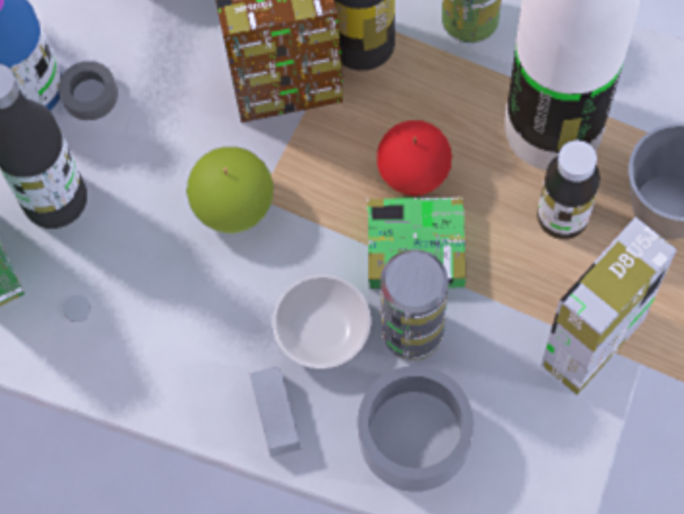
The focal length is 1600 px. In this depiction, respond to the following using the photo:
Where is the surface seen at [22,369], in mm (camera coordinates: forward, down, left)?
(1372, 96, 274)

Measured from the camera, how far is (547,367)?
4.428 feet

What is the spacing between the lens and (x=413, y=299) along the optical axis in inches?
48.87

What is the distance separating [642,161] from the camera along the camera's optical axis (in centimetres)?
137.1

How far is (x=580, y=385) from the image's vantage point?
1.319 metres

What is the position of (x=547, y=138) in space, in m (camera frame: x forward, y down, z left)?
(1.360, -0.101, -0.175)

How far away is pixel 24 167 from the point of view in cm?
129.0

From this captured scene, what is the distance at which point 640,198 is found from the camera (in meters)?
1.325

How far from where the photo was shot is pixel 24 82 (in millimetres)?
1390

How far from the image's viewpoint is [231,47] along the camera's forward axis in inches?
51.61

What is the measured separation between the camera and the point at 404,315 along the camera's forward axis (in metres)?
1.250

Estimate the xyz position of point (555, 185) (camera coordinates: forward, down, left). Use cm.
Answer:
(131.3, -5.9, -17.5)
